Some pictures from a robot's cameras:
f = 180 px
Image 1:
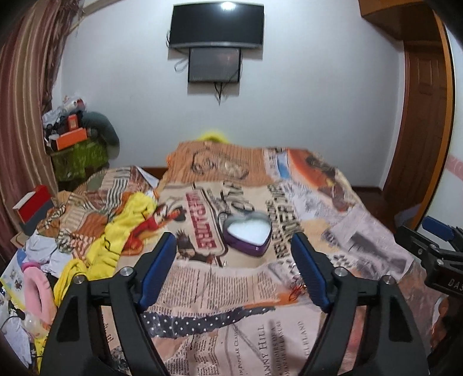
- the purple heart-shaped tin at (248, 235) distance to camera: 347 millimeters
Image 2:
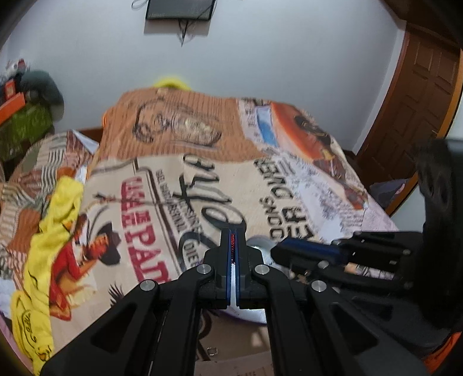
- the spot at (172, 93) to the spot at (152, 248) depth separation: 333 millimeters
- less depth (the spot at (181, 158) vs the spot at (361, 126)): the spot at (181, 158)
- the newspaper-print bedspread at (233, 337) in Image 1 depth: 161 millimeters
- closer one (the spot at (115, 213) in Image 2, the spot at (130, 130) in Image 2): the spot at (115, 213) in Image 2
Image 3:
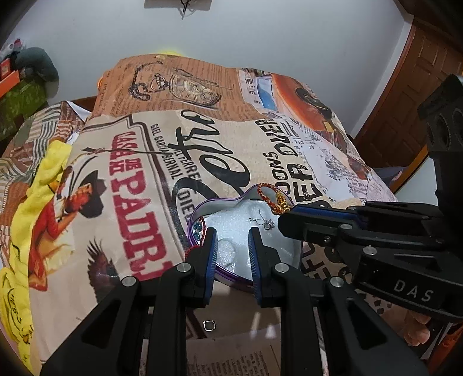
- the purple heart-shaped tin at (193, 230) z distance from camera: 141 millimeters
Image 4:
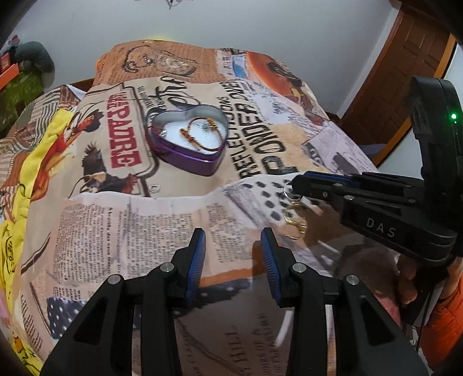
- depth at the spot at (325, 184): 138 millimeters
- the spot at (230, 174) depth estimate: 201 millimeters
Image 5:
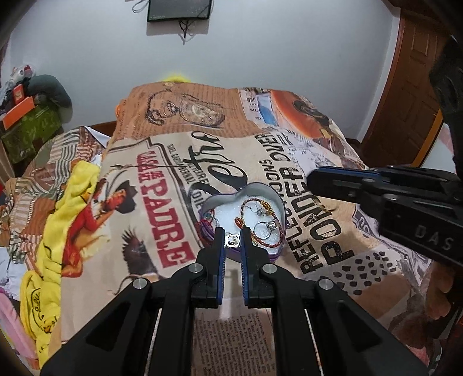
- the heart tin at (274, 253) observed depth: 168 millimeters
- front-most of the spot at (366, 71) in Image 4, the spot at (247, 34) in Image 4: the spot at (247, 34) in Image 4
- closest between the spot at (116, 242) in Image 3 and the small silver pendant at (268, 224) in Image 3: the spot at (116, 242) in Image 3
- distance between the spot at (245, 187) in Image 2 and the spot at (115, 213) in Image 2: 202 millimeters
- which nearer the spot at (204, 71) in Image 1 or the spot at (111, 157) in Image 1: the spot at (204, 71) in Image 1
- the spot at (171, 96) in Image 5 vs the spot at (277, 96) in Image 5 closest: the spot at (171, 96) in Image 5
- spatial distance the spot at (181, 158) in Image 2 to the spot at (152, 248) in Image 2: 188 millimeters
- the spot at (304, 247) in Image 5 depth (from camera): 189 millimeters
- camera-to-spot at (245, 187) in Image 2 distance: 298 millimeters
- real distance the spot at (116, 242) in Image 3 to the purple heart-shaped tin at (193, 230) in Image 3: 70 millimeters
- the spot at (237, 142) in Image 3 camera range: 269 millimeters
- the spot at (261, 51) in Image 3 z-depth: 1007 millimeters
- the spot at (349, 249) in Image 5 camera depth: 172 millimeters
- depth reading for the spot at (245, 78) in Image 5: 1182 millimeters
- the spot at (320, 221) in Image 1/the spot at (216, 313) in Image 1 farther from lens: the spot at (320, 221) in Image 1
